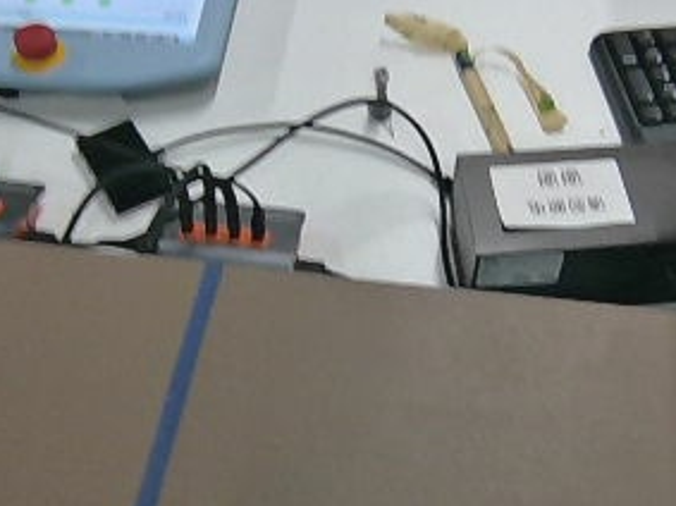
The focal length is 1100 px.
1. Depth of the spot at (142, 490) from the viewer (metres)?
0.510
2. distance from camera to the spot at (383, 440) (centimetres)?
52.3
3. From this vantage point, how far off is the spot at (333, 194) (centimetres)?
75.0
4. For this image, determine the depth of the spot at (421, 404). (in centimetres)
53.4
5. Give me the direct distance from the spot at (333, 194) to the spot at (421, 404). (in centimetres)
24.8
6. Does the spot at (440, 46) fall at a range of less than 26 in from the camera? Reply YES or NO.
NO
